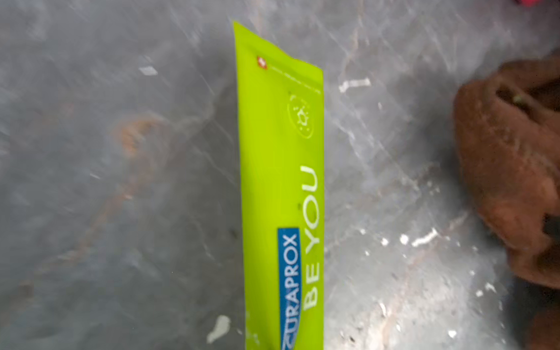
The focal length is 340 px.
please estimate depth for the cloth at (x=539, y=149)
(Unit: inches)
Approx. 4.9 in
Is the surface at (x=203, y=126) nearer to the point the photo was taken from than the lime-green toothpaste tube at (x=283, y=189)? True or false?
False
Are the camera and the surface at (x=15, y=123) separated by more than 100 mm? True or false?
True
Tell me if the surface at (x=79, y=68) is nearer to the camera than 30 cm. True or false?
True
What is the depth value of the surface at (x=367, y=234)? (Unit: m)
Approx. 0.151 m
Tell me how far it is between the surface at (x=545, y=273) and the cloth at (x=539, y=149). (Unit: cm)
Approx. 5.0 cm
